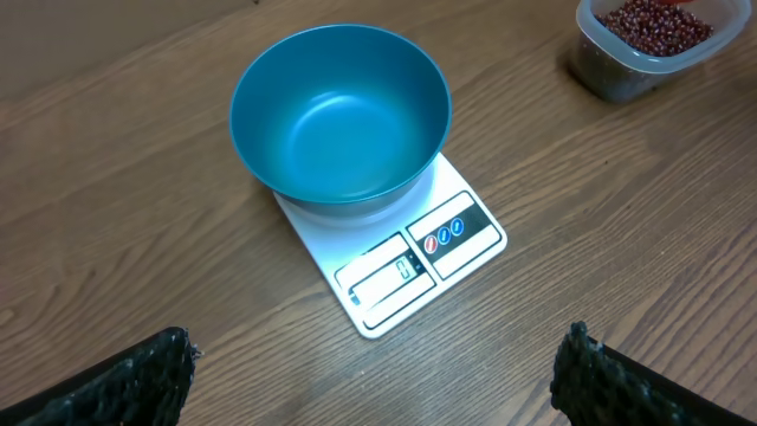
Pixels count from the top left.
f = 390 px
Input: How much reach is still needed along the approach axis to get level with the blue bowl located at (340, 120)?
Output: 28.9 cm forward.
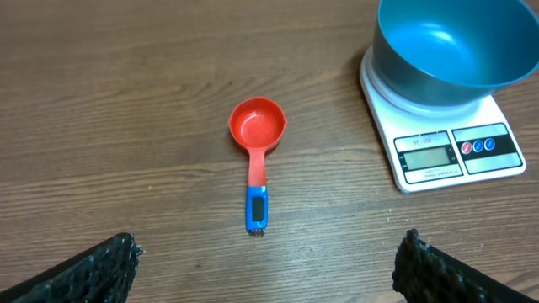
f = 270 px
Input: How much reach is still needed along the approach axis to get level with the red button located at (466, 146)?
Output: 21.7 cm forward.
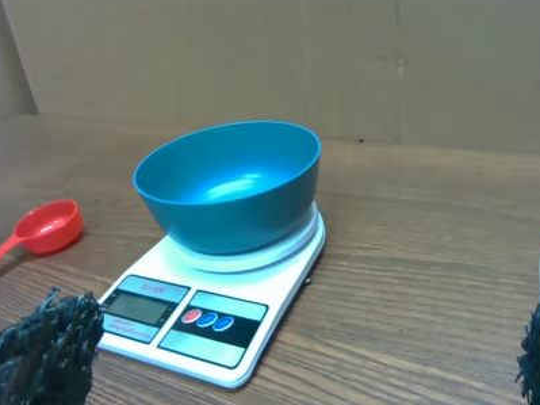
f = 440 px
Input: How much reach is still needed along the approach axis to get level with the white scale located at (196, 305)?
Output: 19.5 cm forward.
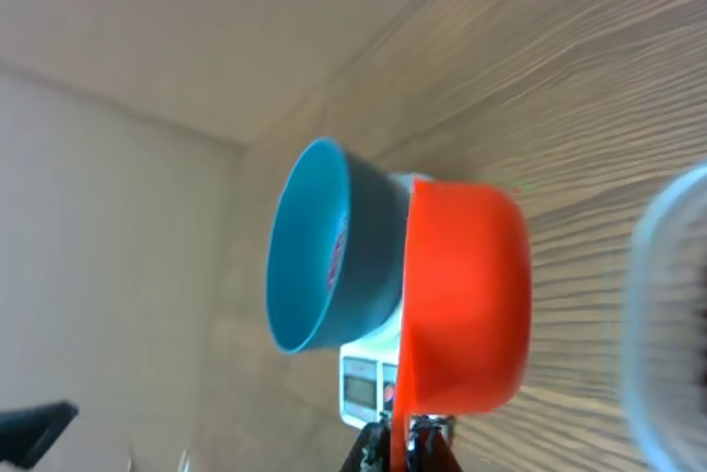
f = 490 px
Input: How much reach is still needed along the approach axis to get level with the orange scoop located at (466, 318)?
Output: 1.9 cm forward.
